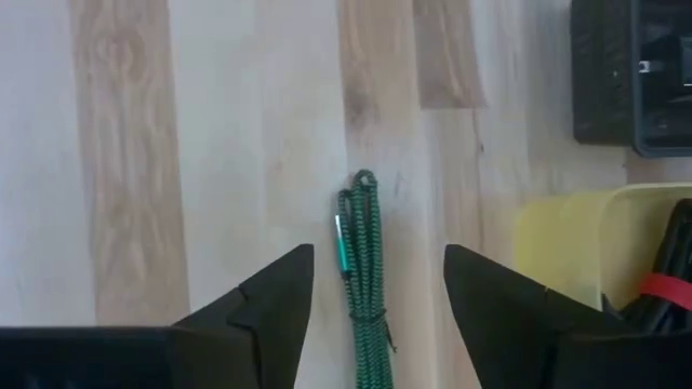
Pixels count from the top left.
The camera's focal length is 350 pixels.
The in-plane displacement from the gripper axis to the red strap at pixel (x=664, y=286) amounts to 16.8 cm to the right and 6.1 cm down.
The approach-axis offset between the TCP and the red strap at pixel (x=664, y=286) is 7.0 cm.
